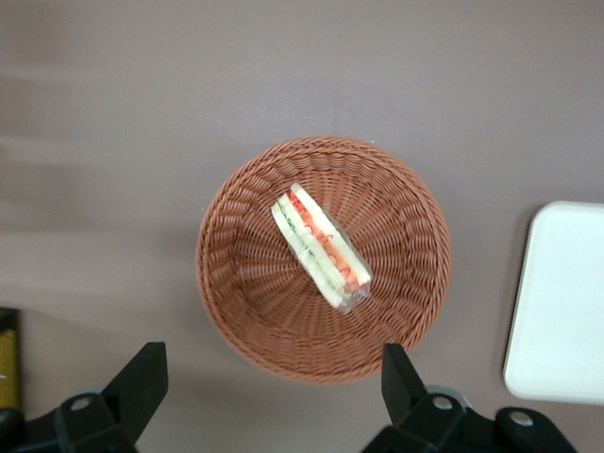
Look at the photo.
Input: what sideways move puts the gripper in line with the round reddish-brown wicker basket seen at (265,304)? [inches] Answer in JSON. Count right as positive.
Output: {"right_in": -1.4}
Input: How far to go forward till I'm level with the round reddish-brown wicker basket? [inches] Answer in JSON.
Output: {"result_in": 11.7}
